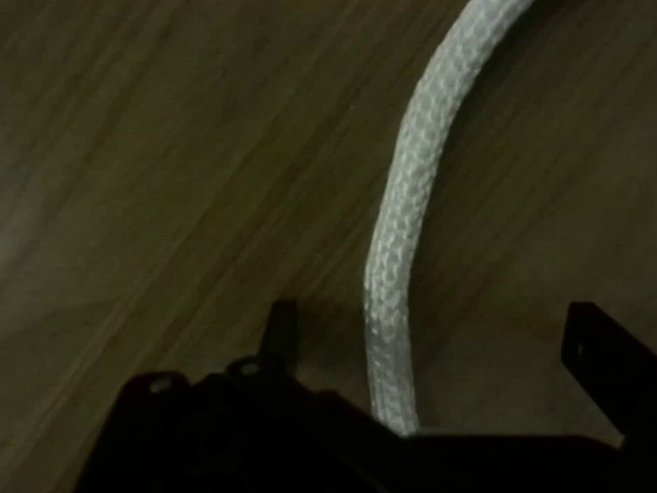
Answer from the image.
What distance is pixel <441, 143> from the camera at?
14.4 centimetres
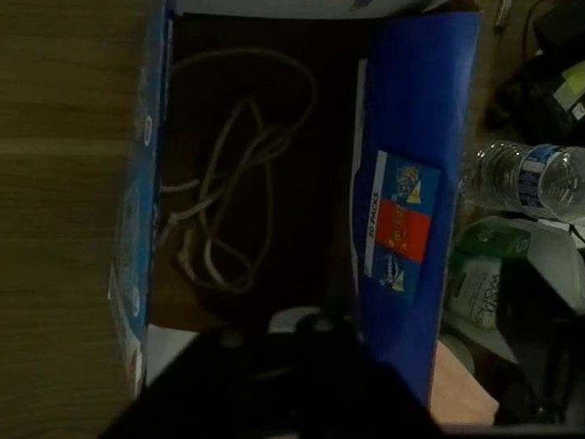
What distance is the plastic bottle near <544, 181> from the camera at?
45.6 centimetres
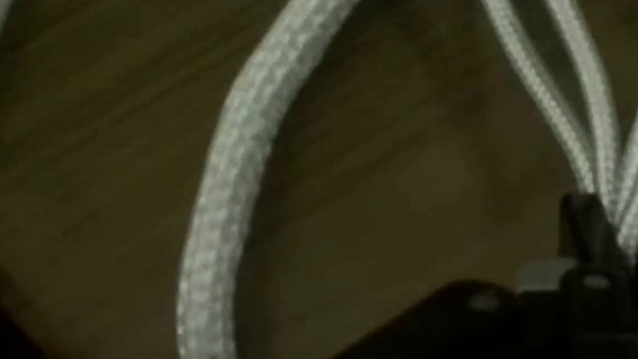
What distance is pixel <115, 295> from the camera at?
22.5 centimetres
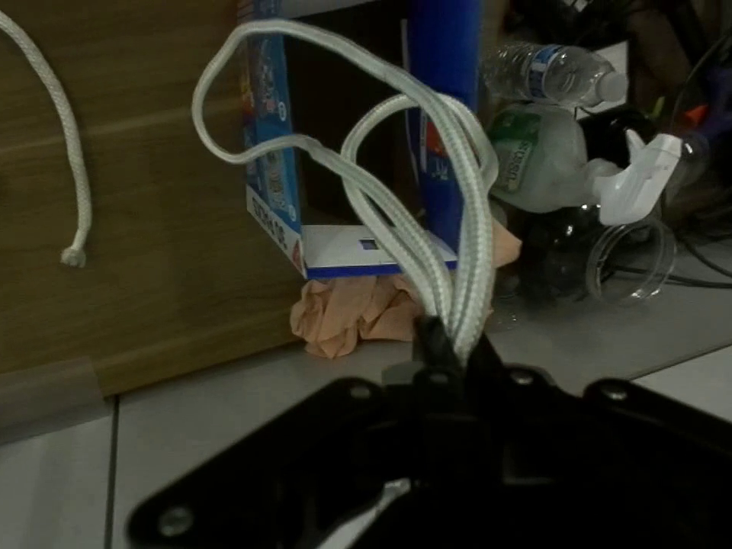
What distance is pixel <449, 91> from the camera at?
47.4 centimetres
